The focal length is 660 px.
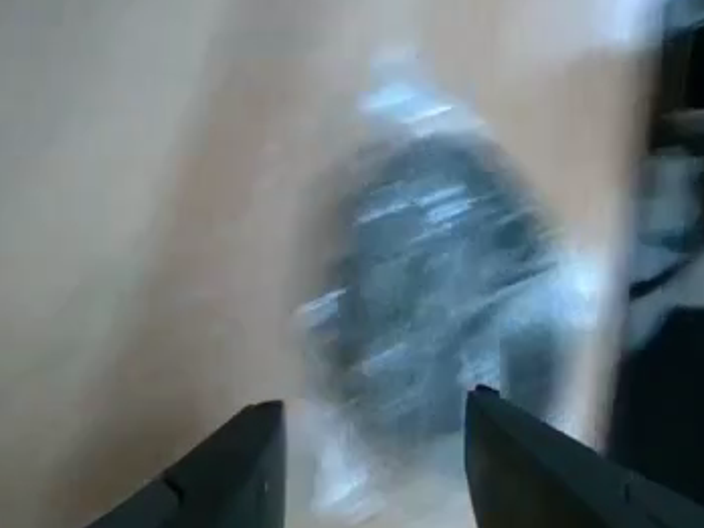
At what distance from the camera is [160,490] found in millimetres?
69

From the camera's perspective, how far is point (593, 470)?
0.252ft

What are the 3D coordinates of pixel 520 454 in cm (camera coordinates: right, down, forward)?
(2.1, 2.4, 8.3)

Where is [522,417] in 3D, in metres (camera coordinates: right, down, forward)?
(0.024, 0.022, 0.094)

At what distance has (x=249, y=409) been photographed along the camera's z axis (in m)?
0.095

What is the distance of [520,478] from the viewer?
0.083 meters

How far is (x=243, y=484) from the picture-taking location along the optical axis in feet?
0.233

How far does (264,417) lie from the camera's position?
9.3cm

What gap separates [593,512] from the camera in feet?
0.219

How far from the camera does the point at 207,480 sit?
0.072 metres

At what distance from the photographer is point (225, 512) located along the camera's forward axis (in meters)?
0.064
